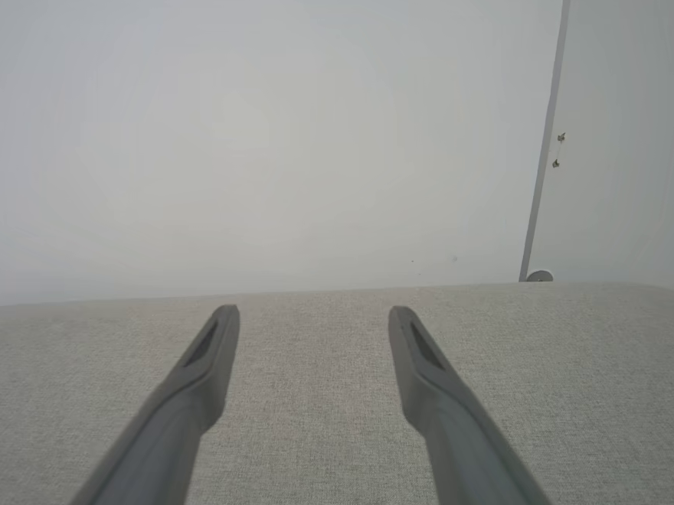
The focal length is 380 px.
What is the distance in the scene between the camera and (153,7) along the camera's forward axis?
437 mm

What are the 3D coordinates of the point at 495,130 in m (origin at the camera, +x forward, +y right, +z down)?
(0.505, 0.204, -0.158)

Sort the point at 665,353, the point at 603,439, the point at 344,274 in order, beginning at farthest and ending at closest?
the point at 344,274
the point at 665,353
the point at 603,439

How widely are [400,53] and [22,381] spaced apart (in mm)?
527

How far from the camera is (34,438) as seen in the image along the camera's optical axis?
0.25 metres

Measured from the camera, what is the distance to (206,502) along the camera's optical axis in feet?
0.69

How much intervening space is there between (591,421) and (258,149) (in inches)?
17.71

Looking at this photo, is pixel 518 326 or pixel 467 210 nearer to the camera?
pixel 518 326

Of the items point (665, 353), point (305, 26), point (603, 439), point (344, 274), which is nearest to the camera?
point (603, 439)

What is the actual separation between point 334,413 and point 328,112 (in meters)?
0.37

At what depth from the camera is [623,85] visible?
0.49 metres

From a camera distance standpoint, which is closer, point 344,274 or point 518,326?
point 518,326

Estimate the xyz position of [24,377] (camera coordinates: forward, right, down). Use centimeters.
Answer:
(31.5, -28.1, 11.3)

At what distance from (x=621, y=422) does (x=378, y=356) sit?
0.16m

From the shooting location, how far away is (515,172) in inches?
20.82

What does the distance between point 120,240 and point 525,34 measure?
616mm

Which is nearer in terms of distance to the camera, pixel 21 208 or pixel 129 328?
pixel 129 328

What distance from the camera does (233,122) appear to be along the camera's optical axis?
49.5cm

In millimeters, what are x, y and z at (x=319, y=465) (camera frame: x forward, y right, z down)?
(225, -11, 127)

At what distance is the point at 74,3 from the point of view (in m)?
0.43

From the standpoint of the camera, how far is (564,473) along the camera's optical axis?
0.714ft

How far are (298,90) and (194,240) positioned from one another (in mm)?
267

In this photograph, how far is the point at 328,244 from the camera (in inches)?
22.44
